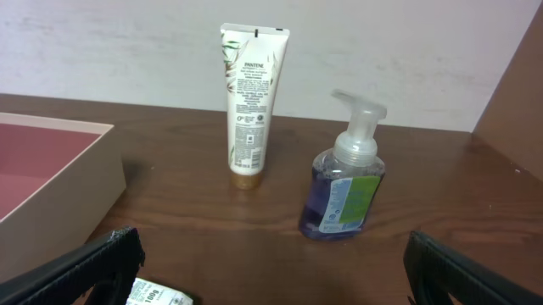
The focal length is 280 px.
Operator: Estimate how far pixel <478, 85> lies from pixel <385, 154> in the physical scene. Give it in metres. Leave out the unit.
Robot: 0.305
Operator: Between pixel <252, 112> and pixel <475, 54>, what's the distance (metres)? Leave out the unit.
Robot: 0.539
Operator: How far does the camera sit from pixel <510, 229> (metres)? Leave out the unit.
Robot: 0.375
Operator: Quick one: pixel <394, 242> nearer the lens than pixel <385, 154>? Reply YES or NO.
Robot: YES
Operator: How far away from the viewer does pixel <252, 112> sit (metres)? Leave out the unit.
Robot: 0.334
